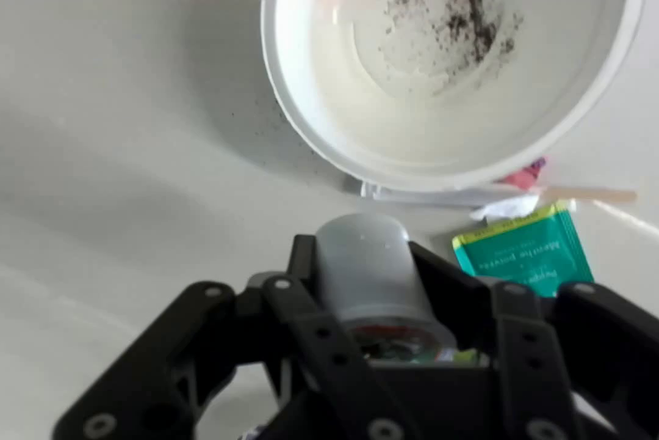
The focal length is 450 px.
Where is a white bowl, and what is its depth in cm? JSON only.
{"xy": [403, 143], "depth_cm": 23.7}
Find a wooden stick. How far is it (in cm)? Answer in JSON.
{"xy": [589, 195], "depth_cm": 24.7}
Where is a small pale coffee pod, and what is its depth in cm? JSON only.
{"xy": [369, 269], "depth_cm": 14.3}
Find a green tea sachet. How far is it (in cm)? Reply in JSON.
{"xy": [528, 256], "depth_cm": 25.9}
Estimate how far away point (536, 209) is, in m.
0.250
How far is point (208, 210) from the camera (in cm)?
30.7
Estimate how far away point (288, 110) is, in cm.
21.7
